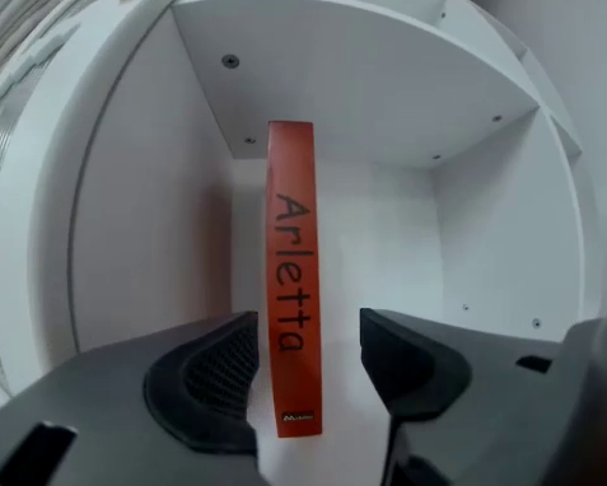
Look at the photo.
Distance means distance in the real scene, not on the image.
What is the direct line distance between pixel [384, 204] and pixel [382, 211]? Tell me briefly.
That's roughly 1.5 cm.
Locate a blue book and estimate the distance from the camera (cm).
I'd need a view that shows the blue book, and this one doesn't.
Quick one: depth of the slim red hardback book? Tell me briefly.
Close to 11.8 cm.
